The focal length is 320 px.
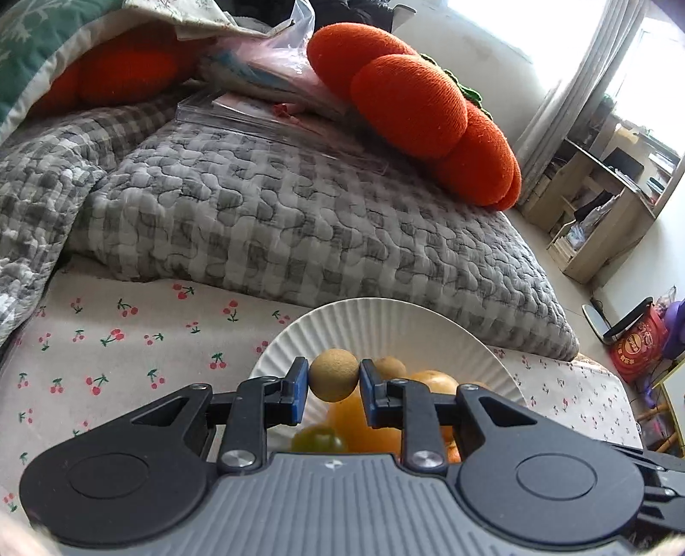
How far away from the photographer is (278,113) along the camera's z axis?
0.340 m

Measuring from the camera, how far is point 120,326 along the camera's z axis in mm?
188

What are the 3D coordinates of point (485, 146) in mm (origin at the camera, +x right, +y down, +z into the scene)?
(171, -163, 298)

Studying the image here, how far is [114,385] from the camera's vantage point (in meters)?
0.162

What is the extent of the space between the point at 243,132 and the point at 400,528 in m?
0.335

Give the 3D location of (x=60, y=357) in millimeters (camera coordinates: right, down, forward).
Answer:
(-183, 43, 155)

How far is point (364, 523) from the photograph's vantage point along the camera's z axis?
4.3cm

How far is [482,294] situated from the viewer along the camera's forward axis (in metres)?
0.283

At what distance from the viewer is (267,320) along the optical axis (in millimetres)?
236

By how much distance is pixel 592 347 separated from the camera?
3.675 ft

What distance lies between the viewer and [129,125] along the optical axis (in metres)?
0.273

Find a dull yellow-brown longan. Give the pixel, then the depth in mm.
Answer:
(334, 374), 140 mm

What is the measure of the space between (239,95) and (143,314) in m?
0.311

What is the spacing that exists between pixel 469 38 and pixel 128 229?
2.247 m

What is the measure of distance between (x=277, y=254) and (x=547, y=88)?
2425 mm

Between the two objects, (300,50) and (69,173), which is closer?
(69,173)

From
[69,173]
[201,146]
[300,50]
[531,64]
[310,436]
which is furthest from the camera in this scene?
[531,64]

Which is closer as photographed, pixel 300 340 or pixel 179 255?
pixel 300 340
